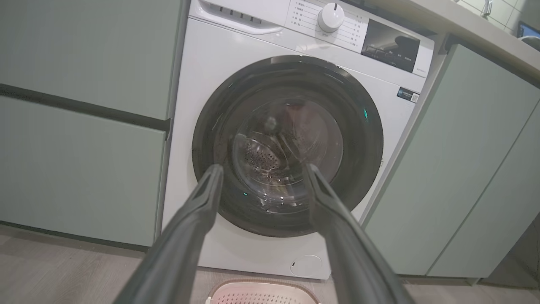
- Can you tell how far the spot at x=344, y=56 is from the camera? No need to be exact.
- about 49cm
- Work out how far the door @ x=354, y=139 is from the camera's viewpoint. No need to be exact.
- about 54cm
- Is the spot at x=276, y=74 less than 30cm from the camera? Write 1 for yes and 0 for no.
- 0
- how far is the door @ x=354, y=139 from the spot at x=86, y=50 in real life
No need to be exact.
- about 65cm
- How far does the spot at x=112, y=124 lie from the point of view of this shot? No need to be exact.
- about 49cm
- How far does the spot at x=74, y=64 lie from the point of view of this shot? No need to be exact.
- about 44cm
